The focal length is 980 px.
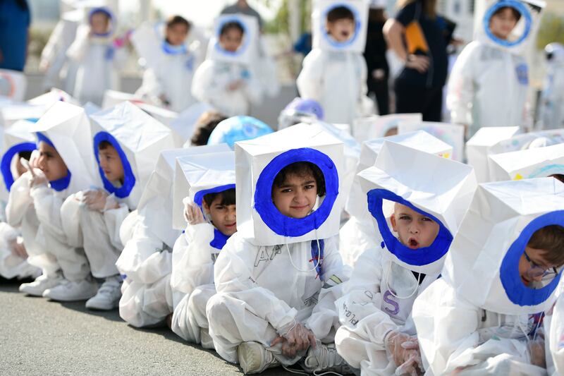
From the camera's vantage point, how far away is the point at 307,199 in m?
4.33

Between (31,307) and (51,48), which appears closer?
(31,307)

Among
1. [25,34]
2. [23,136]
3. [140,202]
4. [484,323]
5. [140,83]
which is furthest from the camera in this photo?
[140,83]

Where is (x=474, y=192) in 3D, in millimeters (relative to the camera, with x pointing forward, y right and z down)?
(3564, 698, 15)

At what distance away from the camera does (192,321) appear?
4562 millimetres

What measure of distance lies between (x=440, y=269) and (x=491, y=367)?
636 millimetres

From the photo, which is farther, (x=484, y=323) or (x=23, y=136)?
(x=23, y=136)

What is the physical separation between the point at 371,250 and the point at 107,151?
1.95 metres

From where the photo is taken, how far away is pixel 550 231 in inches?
137

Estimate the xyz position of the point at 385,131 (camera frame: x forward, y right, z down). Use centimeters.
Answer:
(687, 72, -39)

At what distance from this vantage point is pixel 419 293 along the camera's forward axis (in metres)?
4.01

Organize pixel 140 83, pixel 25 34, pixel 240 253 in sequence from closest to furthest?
1. pixel 240 253
2. pixel 25 34
3. pixel 140 83

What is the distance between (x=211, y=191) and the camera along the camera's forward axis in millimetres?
4574

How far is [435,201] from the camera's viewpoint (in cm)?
376

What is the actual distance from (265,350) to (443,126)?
281 centimetres

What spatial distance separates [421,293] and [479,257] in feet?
1.47

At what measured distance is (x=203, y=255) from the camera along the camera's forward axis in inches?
177

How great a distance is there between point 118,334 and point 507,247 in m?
2.18

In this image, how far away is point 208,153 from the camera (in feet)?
16.0

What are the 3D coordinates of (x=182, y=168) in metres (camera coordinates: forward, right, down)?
(4.61, -0.47, -0.09)

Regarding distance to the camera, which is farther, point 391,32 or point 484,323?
point 391,32

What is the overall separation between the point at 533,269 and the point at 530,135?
6.68 ft

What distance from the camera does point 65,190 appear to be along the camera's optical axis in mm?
5734
